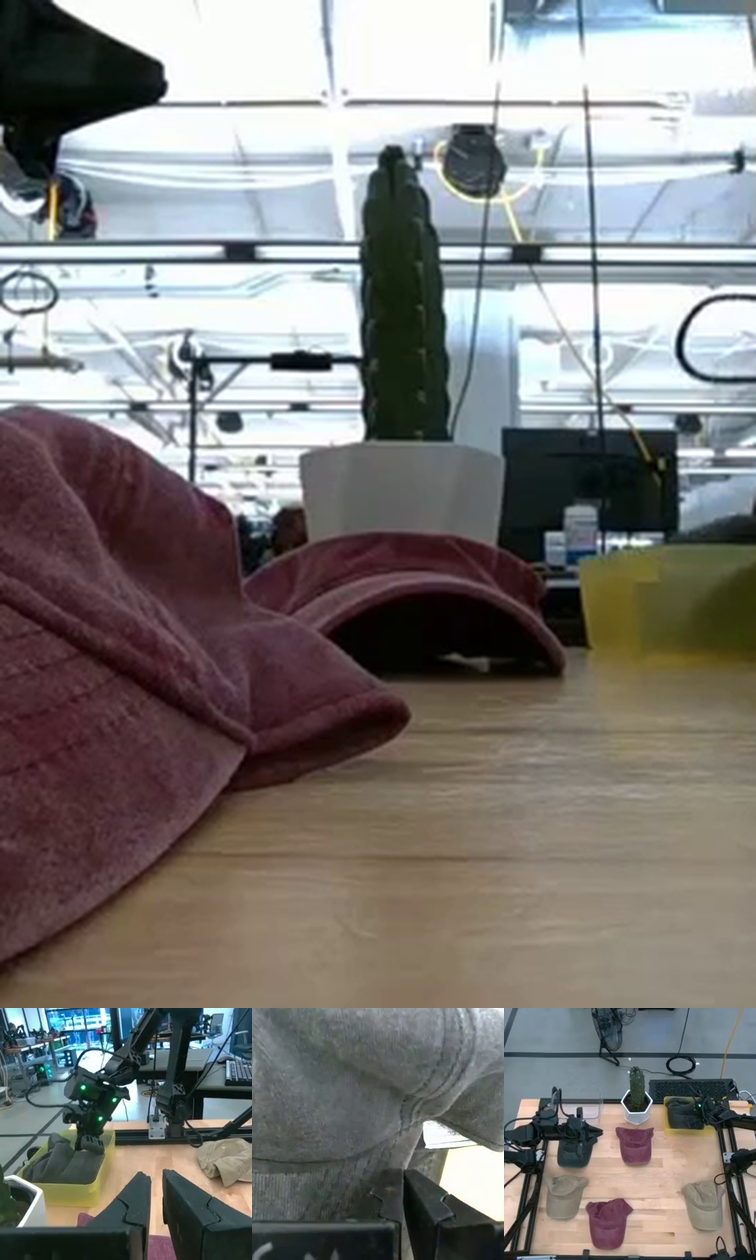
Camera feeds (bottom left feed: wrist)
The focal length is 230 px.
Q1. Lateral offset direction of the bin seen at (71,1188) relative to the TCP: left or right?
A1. left

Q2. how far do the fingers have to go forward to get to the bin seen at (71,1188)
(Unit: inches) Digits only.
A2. 11.9

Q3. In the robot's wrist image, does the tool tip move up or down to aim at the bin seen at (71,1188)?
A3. down

